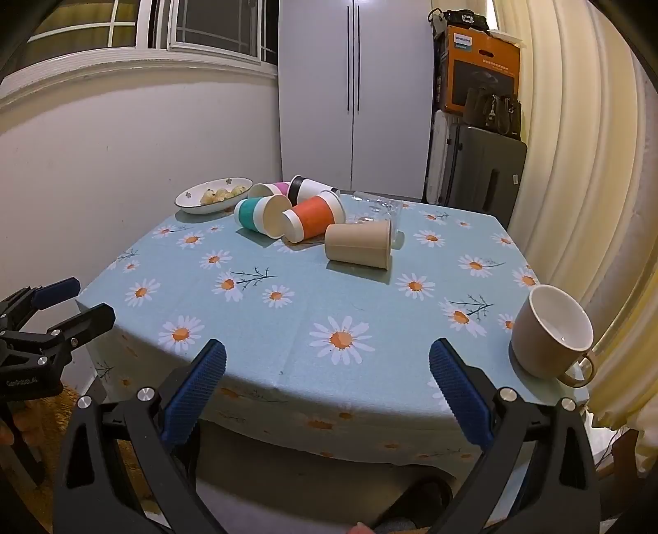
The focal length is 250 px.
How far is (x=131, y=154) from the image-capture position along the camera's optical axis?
55.8 cm

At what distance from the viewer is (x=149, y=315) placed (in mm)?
273

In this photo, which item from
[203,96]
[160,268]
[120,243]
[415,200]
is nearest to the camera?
[160,268]

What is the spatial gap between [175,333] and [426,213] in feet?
1.698

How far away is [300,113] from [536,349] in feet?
5.630

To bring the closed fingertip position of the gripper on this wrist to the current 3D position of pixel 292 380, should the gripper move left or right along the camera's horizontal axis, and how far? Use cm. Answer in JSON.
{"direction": "left", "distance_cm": 3.2}

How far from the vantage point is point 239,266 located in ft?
1.178

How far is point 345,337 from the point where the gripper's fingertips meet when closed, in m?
0.133

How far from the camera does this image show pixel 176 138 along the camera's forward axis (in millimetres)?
733

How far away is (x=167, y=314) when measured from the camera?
277 mm

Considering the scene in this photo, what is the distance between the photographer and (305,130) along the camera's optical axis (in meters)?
1.486

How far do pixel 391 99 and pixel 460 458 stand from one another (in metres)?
1.677

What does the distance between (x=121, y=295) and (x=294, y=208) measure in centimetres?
31.9

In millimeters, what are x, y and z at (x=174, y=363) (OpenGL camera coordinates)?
(-173, -104, -238)

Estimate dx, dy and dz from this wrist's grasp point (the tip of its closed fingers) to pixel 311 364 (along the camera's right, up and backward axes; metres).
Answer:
(-0.015, -0.051, -0.102)

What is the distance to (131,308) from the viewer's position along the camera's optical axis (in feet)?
0.917

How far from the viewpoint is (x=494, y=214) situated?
104.1 cm

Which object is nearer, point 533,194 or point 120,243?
point 120,243

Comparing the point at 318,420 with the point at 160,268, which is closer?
the point at 318,420

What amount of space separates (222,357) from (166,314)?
0.234 m

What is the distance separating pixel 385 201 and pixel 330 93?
1370 millimetres

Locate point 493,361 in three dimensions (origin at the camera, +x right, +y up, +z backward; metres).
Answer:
(0.181, -0.096, -0.216)

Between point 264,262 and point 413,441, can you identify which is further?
point 264,262

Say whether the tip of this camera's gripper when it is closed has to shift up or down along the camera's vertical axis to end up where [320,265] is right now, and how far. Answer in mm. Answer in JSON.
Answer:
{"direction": "up", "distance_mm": 46}

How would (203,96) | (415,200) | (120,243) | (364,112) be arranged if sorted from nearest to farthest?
(120,243) < (203,96) < (364,112) < (415,200)

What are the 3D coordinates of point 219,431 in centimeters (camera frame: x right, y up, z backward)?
(-26.8, -40.1, -50.2)

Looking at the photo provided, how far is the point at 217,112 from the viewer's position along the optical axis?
91.6 cm
